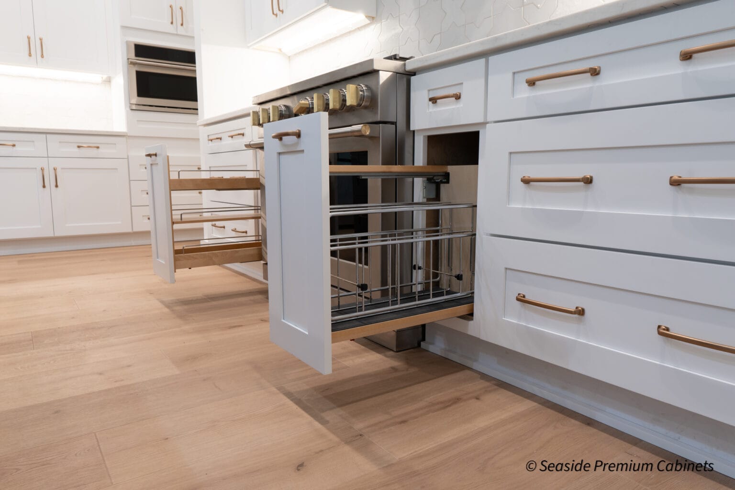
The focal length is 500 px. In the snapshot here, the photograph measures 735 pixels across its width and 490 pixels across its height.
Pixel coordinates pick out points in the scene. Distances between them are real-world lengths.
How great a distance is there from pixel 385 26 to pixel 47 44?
300cm

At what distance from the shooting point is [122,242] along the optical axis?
13.7ft

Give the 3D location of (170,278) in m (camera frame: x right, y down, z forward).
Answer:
(-0.81, 0.14, 2.08)

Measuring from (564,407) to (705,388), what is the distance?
0.38 meters

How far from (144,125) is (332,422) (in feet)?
11.9

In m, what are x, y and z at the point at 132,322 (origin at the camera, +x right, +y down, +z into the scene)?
(-0.94, 0.31, 2.03)

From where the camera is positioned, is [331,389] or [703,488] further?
[331,389]

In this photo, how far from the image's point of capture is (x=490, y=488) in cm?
94

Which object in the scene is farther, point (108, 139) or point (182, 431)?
point (108, 139)

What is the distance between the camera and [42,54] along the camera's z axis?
387 cm

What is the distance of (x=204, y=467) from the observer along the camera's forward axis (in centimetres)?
102

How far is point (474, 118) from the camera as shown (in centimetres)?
137

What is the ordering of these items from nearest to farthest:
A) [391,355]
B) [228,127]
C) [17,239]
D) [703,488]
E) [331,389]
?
1. [703,488]
2. [331,389]
3. [391,355]
4. [228,127]
5. [17,239]

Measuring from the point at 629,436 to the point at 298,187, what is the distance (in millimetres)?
930

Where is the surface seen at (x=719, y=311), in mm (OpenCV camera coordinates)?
(643, 121, 919)

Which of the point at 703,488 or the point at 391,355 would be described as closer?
the point at 703,488

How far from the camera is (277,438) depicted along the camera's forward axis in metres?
1.13

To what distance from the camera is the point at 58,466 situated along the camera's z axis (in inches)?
40.5

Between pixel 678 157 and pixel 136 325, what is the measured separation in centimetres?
189

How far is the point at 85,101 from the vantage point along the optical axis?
4352 mm

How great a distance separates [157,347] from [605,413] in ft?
4.58

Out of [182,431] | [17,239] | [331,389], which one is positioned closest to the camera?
[182,431]

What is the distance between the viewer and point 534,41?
1.21 m
